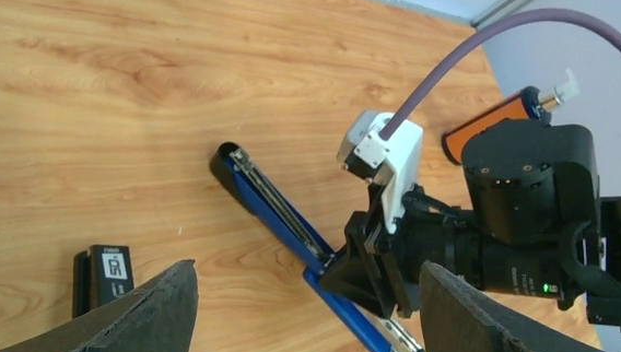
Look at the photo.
1. Range to point (x=306, y=130), in m?
0.520
2. How far is point (x=368, y=224) from point (x=306, y=130), in m?
0.210
3. how far away is point (x=368, y=224) from the camera in this shot
Use m.
0.333
4. Could you estimate how far point (x=33, y=163) is from the camera, in m?
0.334
